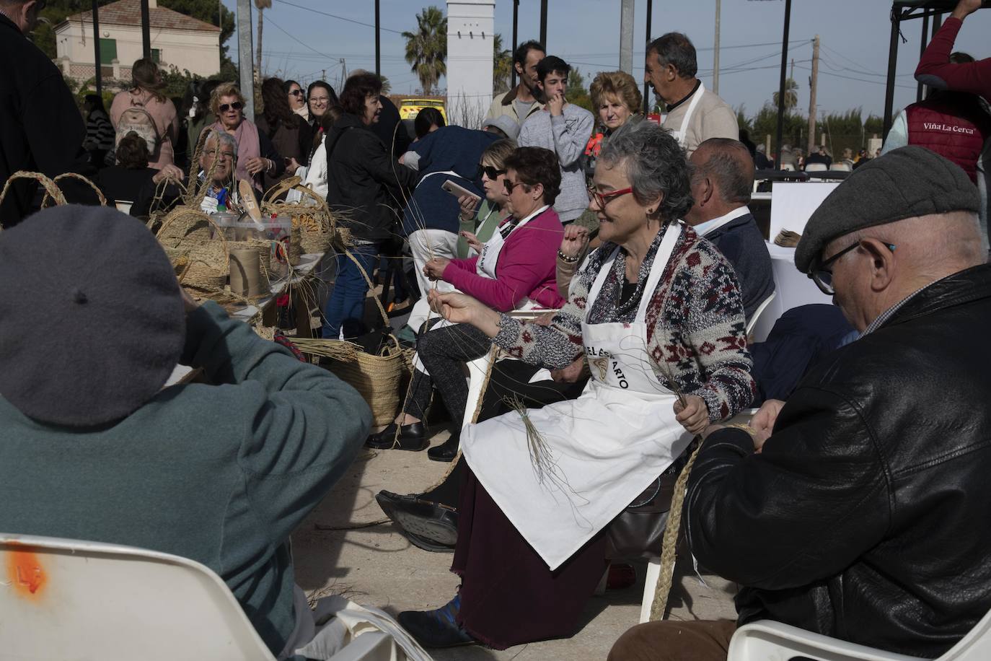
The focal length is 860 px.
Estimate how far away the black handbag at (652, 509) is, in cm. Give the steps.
Edge pixels: (694, 441), (654, 557)
Physical size ≈ 38.8 cm
Apparent size = √((694 - 654)² + (557 - 441)²) = 123 px
Distance = focal length × physical size / apparent size = 860 × 38.8 / 123 = 271.3 cm
